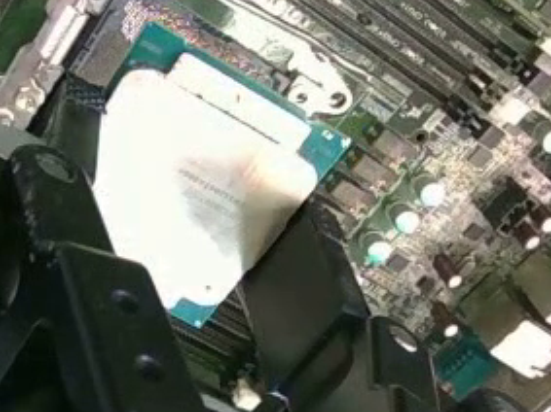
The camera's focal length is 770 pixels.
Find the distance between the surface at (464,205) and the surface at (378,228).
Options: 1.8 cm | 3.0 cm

3.0 cm

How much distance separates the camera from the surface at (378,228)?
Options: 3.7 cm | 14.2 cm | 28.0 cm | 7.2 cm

28.0 cm

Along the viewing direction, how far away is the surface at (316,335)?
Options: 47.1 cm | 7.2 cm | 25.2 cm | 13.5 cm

13.5 cm

